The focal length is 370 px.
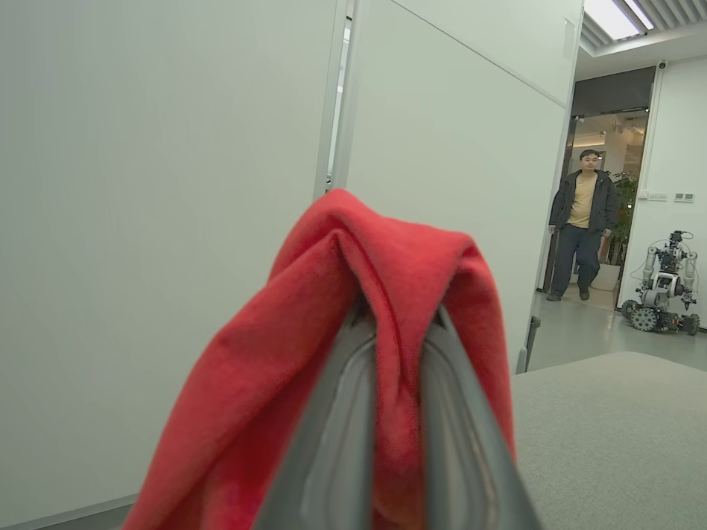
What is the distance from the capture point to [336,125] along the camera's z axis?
2.842 ft

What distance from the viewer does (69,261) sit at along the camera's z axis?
25.23 inches

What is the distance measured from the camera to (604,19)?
3.052 metres

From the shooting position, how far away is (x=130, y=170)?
0.663m

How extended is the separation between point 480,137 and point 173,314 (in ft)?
3.277

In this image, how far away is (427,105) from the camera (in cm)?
99.5

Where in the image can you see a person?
(582,221)

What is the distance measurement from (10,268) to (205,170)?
13.57 inches

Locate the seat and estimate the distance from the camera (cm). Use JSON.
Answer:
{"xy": [653, 437], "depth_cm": 59.7}

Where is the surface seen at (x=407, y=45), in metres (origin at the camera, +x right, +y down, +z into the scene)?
(0.143, -0.579, 0.923)

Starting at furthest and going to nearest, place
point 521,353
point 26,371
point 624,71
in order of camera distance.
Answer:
point 624,71, point 521,353, point 26,371

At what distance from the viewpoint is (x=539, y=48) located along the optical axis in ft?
3.970

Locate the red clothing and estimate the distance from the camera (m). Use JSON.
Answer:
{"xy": [349, 293], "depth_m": 0.085}

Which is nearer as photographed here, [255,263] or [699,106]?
[255,263]

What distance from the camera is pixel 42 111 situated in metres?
0.579

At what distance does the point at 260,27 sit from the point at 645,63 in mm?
4511

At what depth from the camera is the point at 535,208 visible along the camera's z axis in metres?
1.374

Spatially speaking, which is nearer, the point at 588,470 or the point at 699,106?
the point at 588,470

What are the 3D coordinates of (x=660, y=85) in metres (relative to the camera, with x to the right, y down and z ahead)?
(3.172, -1.868, 3.343)

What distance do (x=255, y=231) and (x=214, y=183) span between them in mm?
127
